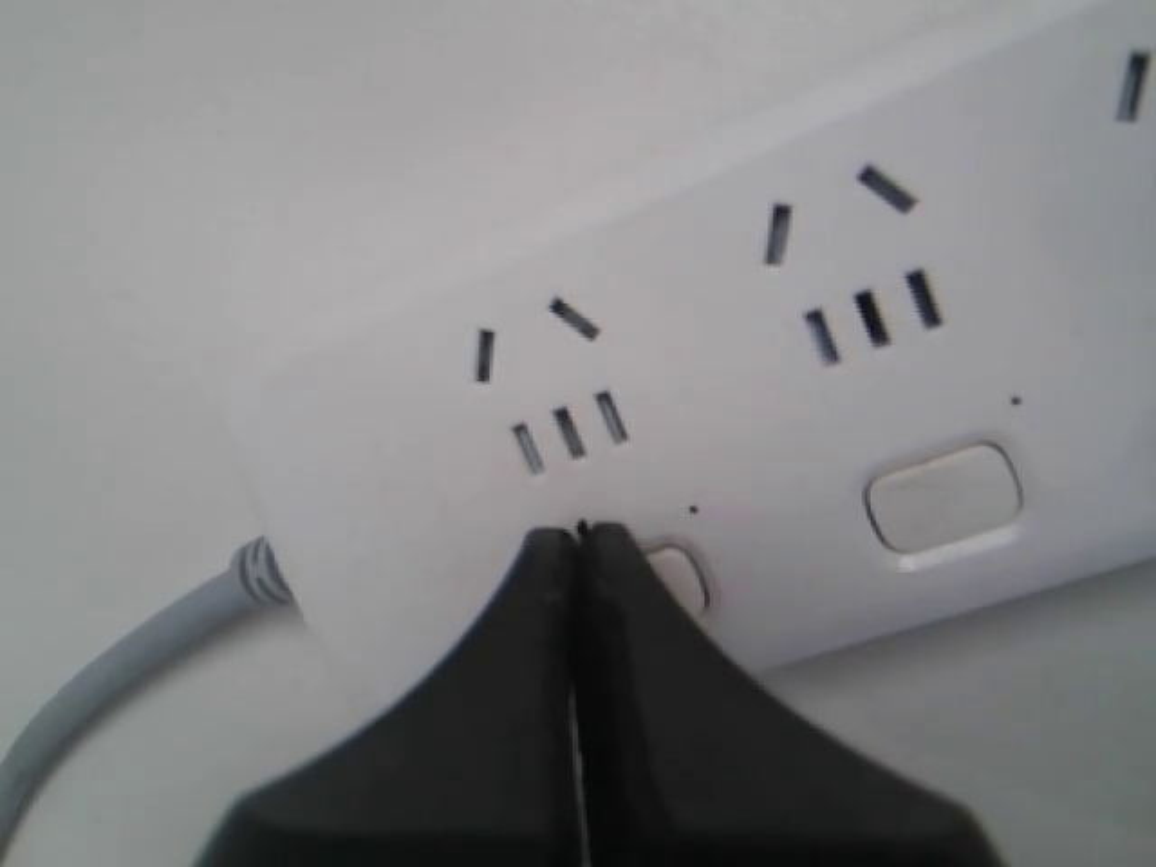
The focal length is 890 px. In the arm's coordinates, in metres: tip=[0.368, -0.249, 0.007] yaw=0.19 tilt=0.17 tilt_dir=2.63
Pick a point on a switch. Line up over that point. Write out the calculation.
Switch: at (683, 575)
Going straight down, the gripper lands at: (612, 521)
Gap right in the image: about 0.013 m
Gap up in the image: about 0.008 m (measured in the arm's xy plane; from this camera angle, the point appears below the landing spot)
Image right, in the arm's axes = (cos(yaw), sin(yaw)) = (cos(0.19), sin(0.19)) = (0.982, 0.189)
Image up, in the arm's axes = (-sin(yaw), cos(yaw)) = (-0.189, 0.982)
Move = gap right * image right + gap up * image up = 0.013 * (0.982, 0.189) + 0.008 * (-0.189, 0.982) = (0.011, 0.010) m
Goal = tip + move = (0.368, -0.249) + (0.011, 0.010) = (0.379, -0.239) m
Length of the move = sqrt(0.011^2 + 0.010^2) = 0.015 m
Lined up before the move (within 0.02 m)? 0.015 < 0.02, so yes
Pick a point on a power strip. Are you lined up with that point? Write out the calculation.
Power strip: at (759, 389)
Going straight down, the gripper lands at: (612, 521)
Gap right in the image: about 0.022 m
Gap up in the image: about 0.031 m
Image right, in the arm's axes = (cos(yaw), sin(yaw)) = (cos(0.19), sin(0.19)) = (0.982, 0.189)
Image up, in the arm's axes = (-sin(yaw), cos(yaw)) = (-0.189, 0.982)
Move = gap right * image right + gap up * image up = 0.022 * (0.982, 0.189) + 0.031 * (-0.189, 0.982) = (0.016, 0.035) m
Goal = tip + move = (0.368, -0.249) + (0.016, 0.035) = (0.384, -0.214) m
Length of the move = sqrt(0.016^2 + 0.035^2) = 0.038 m
Lined up (within 0.02 m)? 0.038 >= 0.02, so no
